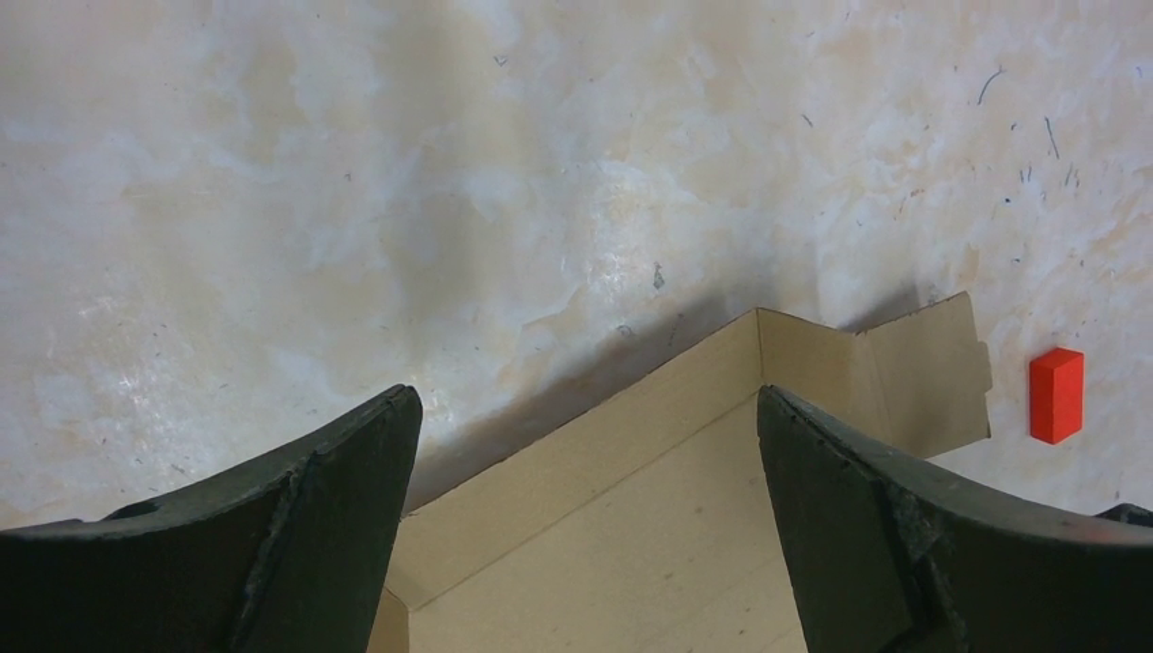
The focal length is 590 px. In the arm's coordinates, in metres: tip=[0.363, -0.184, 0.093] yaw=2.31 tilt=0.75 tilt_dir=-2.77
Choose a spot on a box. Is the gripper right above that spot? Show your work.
Box: pixel (598, 550)
Going straight down, the gripper lands at: (521, 343)
Offset right in the picture ≈ 0.035 m
Offset up in the picture ≈ -0.095 m
Picture right, in the arm's axes = (cos(yaw), sin(yaw)) = (cos(2.31), sin(2.31)) = (-0.674, 0.739)
Picture up, in the arm's axes = (-sin(yaw), cos(yaw)) = (-0.739, -0.674)
Move = offset right × picture right + offset up × picture up = 0.035 × (-0.674, 0.739) + (-0.095) × (-0.739, -0.674) = (0.047, 0.090) m
Target = tip + move = (0.363, -0.184) + (0.047, 0.090) = (0.410, -0.094) m
Length of the move = √(0.047² + 0.090²) = 0.102 m
Lined up (within 0.02 m)? 0.102 ≥ 0.02, so no
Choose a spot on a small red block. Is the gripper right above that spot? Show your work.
Small red block: pixel (1058, 367)
Going straight down, the gripper lands at: (521, 343)
Offset right in the picture ≈ 0.298 m
Offset up in the picture ≈ -0.032 m
Picture right, in the arm's axes = (cos(yaw), sin(yaw)) = (cos(2.31), sin(2.31)) = (-0.674, 0.739)
Picture up, in the arm's axes = (-sin(yaw), cos(yaw)) = (-0.739, -0.674)
Move = offset right × picture right + offset up × picture up = 0.298 × (-0.674, 0.739) + (-0.032) × (-0.739, -0.674) = (-0.177, 0.242) m
Target = tip + move = (0.363, -0.184) + (-0.177, 0.242) = (0.186, 0.058) m
Length of the move = √((-0.177)² + 0.242²) = 0.300 m
Lined up (within 0.02 m)? 0.300 ≥ 0.02, so no
